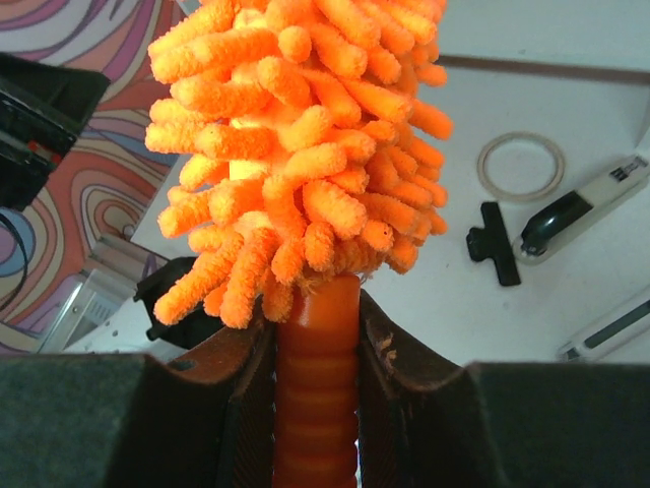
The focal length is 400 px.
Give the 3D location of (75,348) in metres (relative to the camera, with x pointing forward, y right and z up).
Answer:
(0.398, -0.248, -0.099)

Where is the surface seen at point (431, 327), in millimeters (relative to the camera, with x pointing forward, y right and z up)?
(438, 117, -87)

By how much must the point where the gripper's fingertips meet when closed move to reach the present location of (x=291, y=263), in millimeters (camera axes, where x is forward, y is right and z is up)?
(-52, -6, 14)

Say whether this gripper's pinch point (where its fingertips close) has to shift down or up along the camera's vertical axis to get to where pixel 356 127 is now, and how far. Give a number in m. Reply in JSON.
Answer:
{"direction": "up", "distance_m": 0.049}

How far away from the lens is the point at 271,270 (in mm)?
102

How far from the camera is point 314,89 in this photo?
0.334 feet

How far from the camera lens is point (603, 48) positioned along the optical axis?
1.170 feet

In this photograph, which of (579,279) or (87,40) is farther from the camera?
(87,40)

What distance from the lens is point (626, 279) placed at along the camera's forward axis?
1.291ft

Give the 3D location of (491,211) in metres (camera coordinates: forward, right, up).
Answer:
(0.457, 0.190, 0.041)

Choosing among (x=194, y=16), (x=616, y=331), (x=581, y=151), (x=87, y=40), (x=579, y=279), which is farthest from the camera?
(x=87, y=40)

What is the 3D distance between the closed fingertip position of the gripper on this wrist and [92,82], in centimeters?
27.9

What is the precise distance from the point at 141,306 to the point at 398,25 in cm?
36.9

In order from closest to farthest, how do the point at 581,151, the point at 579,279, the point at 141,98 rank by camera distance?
the point at 579,279, the point at 581,151, the point at 141,98

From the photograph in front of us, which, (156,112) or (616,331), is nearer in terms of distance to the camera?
(156,112)

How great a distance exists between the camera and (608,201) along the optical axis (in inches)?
15.51

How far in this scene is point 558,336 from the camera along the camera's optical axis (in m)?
0.395

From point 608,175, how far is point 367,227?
0.401 metres

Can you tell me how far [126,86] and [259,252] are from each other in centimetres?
65.5

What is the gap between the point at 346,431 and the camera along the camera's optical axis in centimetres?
10.6

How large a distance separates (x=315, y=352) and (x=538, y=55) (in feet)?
1.311

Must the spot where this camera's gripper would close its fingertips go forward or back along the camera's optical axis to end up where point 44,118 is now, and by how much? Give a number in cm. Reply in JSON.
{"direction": "forward", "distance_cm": 10.8}

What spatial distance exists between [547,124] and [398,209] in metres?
0.468

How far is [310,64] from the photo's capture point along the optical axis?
0.102 metres

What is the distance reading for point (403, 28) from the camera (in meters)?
0.109

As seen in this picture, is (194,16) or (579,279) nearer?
(194,16)

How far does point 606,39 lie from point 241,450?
454mm
